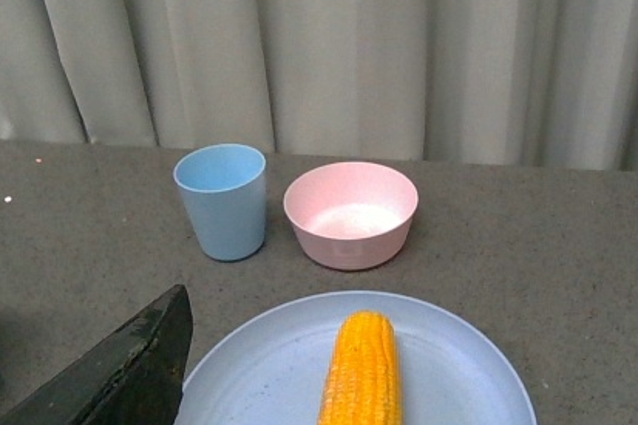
Does the cup span less than 10 centimetres in width? Answer yes or no.

yes

Which way does the cup need to move, left or right, to be horizontally centred in the photo?

right

